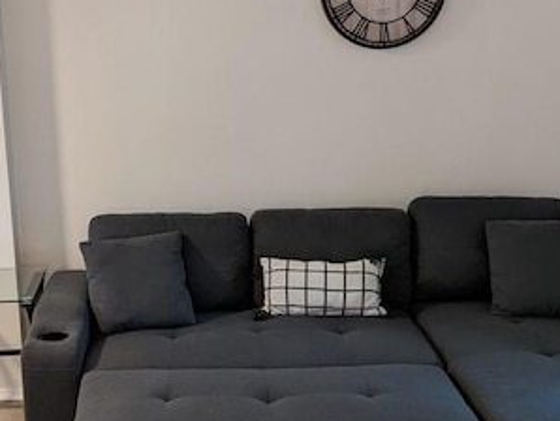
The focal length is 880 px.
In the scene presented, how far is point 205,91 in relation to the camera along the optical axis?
367cm

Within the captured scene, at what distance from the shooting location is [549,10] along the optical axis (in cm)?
373

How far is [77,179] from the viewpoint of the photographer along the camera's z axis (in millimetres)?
3690

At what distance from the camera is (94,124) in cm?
365

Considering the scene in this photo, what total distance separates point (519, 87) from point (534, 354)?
124 cm

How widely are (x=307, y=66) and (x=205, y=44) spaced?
0.43 metres

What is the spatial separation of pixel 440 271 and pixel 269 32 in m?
1.19

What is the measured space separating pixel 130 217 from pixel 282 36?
3.19 ft

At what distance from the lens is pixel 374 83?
3.73m

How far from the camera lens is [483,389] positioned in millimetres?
2799

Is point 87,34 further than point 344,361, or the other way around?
point 87,34

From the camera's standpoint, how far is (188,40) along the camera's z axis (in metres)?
3.62

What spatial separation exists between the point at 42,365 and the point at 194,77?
4.61 feet

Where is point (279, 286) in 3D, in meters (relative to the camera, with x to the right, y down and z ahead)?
(-0.01, 0.30, 3.43)

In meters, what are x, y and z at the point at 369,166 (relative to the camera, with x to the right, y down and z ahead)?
(0.37, -0.19, 3.80)

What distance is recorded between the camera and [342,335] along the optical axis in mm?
3238

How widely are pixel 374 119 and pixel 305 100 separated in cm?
30

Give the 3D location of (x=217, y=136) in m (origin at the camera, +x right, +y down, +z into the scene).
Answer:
(-0.27, -0.31, 3.71)

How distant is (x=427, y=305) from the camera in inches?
140

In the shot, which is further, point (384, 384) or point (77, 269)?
point (77, 269)
